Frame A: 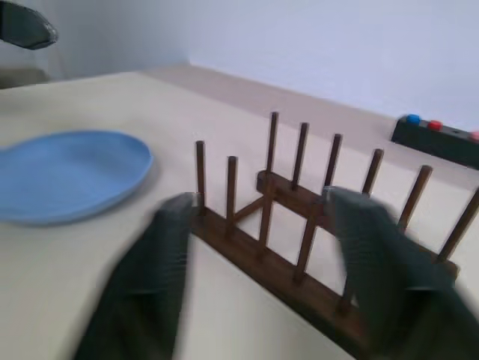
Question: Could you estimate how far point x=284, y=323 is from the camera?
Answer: 195 millimeters

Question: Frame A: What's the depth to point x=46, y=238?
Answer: 254 millimeters

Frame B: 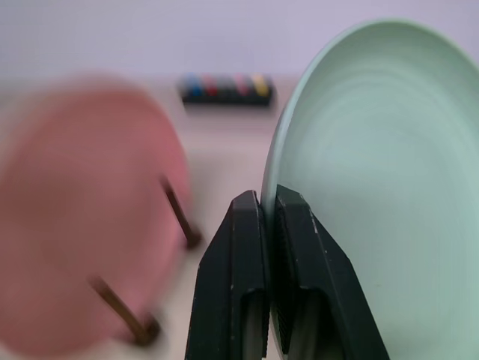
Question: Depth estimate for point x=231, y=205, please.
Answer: 81 millimeters

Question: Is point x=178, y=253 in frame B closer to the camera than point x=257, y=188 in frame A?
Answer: yes

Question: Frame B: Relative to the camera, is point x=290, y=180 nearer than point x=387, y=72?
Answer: yes

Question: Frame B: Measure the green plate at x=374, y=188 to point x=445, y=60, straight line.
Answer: 78 millimeters

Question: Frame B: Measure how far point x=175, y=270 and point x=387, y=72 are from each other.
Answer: 223 millimeters

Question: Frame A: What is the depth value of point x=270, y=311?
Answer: 202 millimeters

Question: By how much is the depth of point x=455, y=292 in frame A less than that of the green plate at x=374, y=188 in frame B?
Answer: 73 millimeters

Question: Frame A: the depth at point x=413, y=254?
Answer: 67 millimeters

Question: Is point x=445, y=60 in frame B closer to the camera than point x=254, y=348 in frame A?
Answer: yes

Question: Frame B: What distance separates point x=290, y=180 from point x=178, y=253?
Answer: 185 millimeters

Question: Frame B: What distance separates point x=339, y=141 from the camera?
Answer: 131 millimeters

